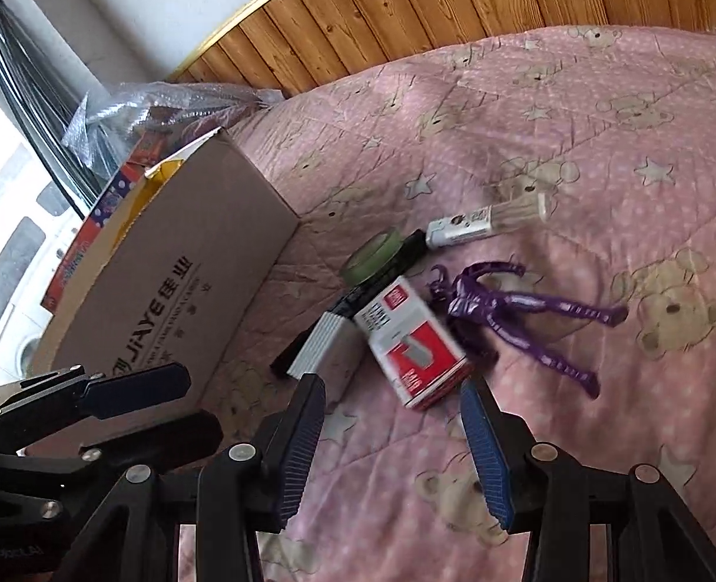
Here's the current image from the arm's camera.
distance camera point x=301, y=520
[centimeters]
=> It's about 16.4 centimetres away.
How far does the camera sit from point x=420, y=549, in centimeters?
=> 12.7 centimetres.
Note to self: check how much farther point x=456, y=185 is from the camera than point x=377, y=409. [centimeters]
=> I'd say 5.5 centimetres.
which one closer to camera, point x=370, y=75 or point x=433, y=445?
=> Point x=433, y=445 is the nearer one.
What depth would a depth sensor at the camera report for point x=691, y=370, in centimeters?
=> It's roughly 10.1 centimetres from the lens.
Not the pixel distance, the real one: how far is point x=456, y=185 from point x=370, y=75, in centimeters?
=> Roughly 36.6 centimetres.
